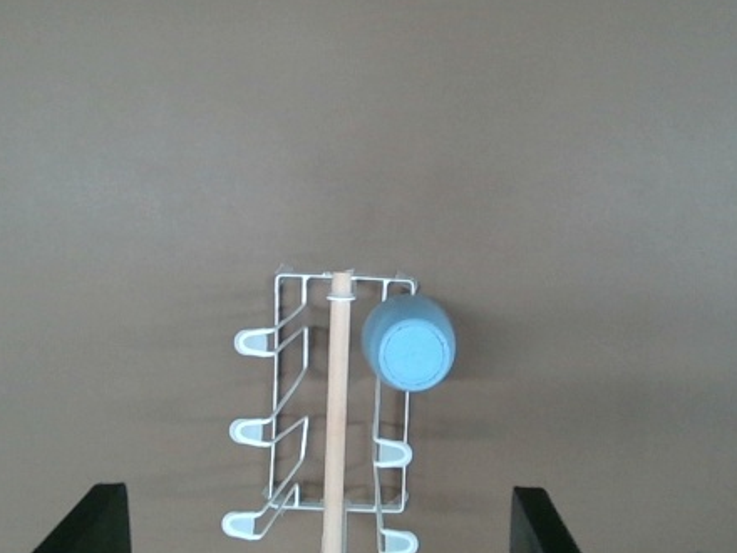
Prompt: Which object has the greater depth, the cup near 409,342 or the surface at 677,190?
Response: Farther: the surface at 677,190

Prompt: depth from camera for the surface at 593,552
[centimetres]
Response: I'd say 64.3cm.

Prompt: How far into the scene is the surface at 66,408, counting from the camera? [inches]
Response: Estimated at 24.9in.

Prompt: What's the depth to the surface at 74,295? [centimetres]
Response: The surface at 74,295 sits about 62.7cm away.

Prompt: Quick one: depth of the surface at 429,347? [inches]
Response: Approximately 18.3in.

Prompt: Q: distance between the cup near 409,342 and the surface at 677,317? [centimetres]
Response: Best guess: 31.6cm.

